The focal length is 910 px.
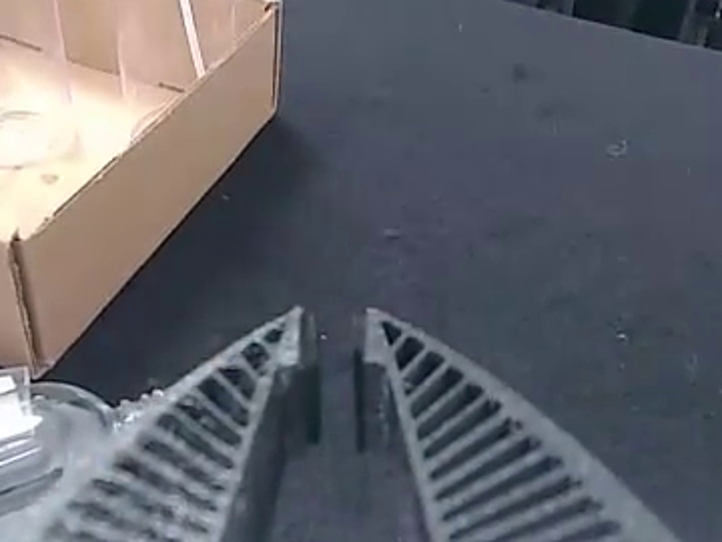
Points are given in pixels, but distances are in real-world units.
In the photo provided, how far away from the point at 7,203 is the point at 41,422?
0.09 metres

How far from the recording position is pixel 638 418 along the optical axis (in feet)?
0.83

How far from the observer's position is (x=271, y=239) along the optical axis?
0.29 m

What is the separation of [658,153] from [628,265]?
0.07 metres

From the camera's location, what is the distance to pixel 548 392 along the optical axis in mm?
256

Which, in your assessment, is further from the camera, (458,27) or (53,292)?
(458,27)

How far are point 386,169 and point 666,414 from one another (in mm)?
124

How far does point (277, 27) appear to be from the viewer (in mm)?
312

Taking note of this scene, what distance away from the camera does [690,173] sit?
1.078 ft

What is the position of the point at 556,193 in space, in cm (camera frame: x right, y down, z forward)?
(6.8, -2.7, 31.6)

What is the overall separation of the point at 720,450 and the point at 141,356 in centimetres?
15.8

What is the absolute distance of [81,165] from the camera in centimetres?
30.5

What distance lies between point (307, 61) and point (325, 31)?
25 mm

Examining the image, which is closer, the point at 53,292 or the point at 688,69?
the point at 53,292

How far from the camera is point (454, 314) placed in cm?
27.4

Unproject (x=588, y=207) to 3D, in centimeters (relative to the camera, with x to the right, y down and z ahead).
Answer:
(7.8, -2.2, 31.2)

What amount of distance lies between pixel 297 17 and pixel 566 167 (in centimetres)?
13.9

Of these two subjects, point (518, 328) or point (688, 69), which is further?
point (688, 69)

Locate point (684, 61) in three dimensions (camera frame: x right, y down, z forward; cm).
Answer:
(13.9, -9.0, 38.4)

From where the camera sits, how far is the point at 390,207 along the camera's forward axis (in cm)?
30.5

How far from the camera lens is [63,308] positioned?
244 millimetres
